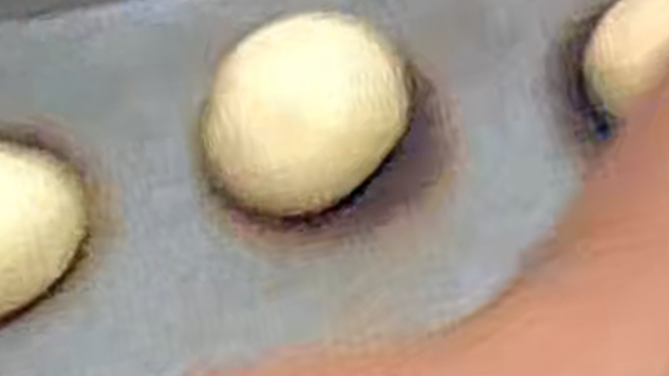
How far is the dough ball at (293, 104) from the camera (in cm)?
44.0
